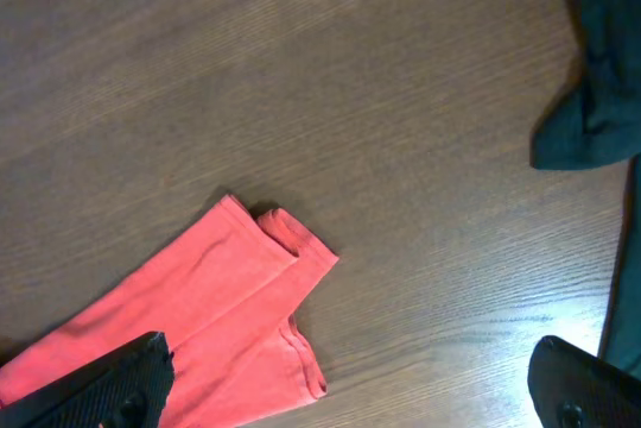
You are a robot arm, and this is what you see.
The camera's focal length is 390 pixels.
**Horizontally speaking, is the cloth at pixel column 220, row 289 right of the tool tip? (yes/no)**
no

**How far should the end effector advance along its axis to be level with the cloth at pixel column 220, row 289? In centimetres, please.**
18 centimetres in the pointing direction.

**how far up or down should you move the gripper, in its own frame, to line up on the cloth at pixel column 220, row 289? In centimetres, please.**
Move the gripper 11 centimetres down.

